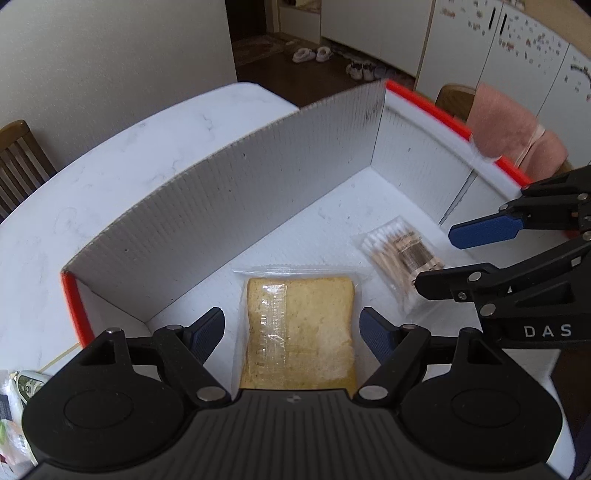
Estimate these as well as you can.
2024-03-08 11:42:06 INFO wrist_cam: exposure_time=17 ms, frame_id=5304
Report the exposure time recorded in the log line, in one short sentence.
The exposure time recorded is 17 ms.
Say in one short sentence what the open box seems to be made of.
The open box seems to be made of corrugated cardboard.
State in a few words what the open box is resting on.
a white marble-look table
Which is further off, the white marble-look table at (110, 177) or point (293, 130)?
the white marble-look table at (110, 177)
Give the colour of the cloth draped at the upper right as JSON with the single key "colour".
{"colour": "pink"}
